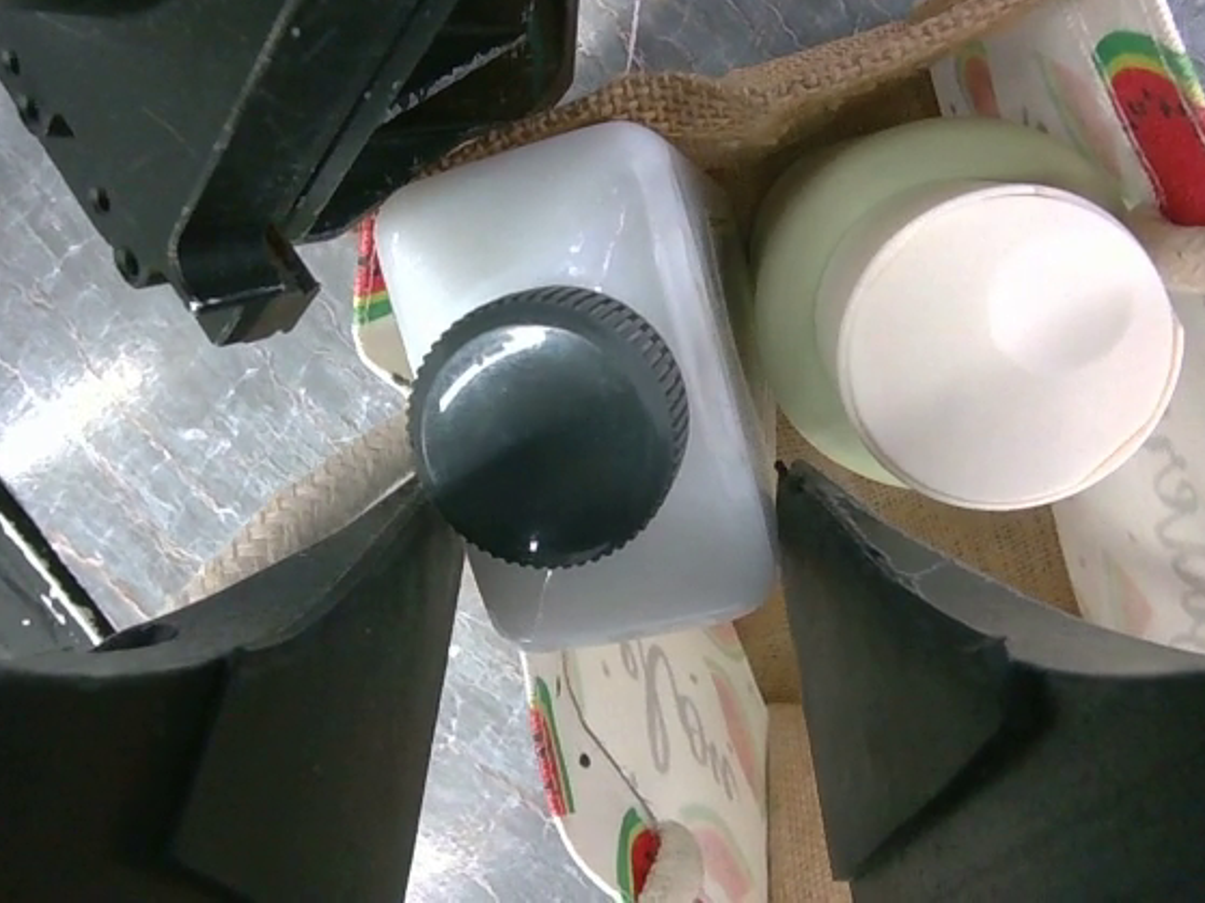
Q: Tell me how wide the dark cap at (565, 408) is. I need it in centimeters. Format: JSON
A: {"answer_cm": 3.7}
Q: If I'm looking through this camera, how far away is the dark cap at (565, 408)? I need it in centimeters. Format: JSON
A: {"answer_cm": 10.7}
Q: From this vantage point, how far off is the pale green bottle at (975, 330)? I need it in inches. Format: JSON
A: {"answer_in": 4.6}
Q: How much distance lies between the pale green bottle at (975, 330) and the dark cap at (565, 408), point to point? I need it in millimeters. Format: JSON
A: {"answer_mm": 59}
